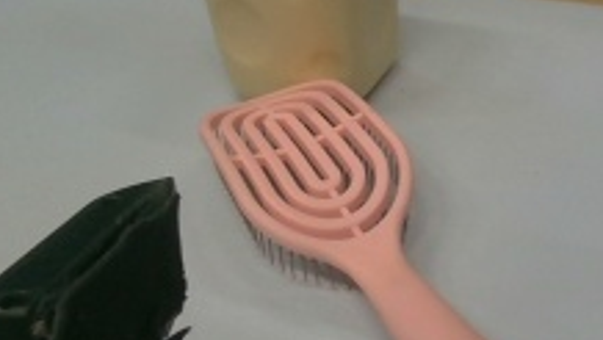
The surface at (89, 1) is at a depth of 50.1 centimetres.
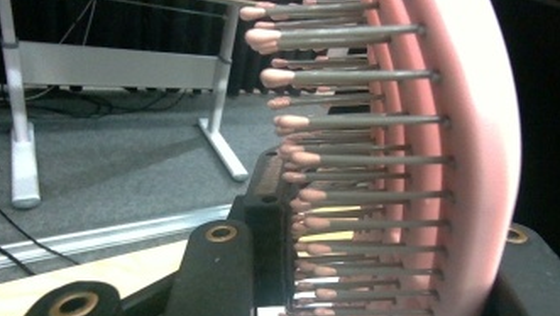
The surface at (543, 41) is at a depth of 90.7 centimetres.
